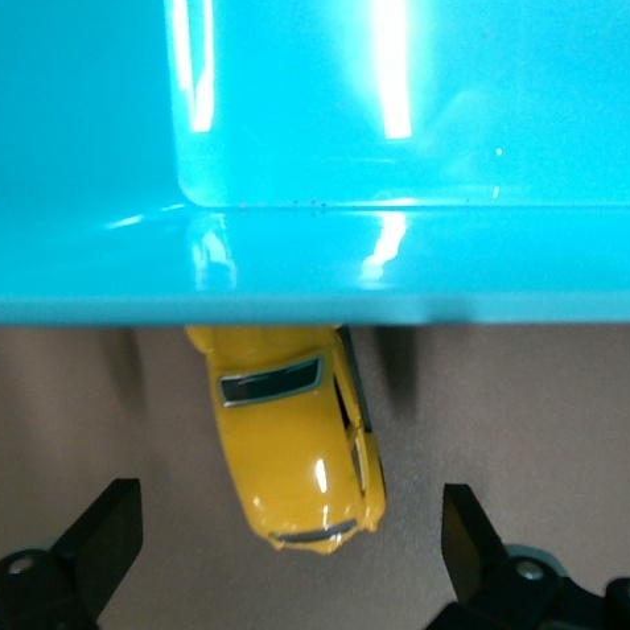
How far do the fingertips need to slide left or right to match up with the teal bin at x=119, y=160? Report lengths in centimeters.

Estimate: 3.8 cm left.

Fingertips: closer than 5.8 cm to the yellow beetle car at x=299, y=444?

yep

